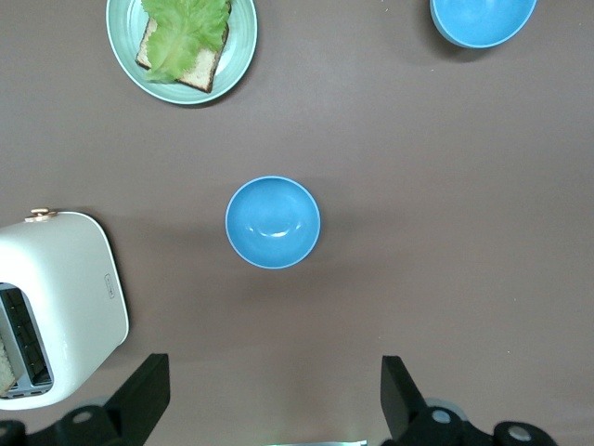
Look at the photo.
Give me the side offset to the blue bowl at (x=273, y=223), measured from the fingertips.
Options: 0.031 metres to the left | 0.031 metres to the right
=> 0.031 metres to the left
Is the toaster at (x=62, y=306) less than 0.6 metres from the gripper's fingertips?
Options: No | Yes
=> Yes
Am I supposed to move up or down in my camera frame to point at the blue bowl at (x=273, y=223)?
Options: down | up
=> up
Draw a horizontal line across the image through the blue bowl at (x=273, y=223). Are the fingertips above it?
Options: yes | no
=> no
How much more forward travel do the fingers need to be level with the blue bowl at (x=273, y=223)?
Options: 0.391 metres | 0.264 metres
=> 0.391 metres
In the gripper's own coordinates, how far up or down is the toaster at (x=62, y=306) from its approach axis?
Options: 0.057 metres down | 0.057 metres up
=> 0.057 metres down
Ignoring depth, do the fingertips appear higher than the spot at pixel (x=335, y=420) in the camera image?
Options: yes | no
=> yes
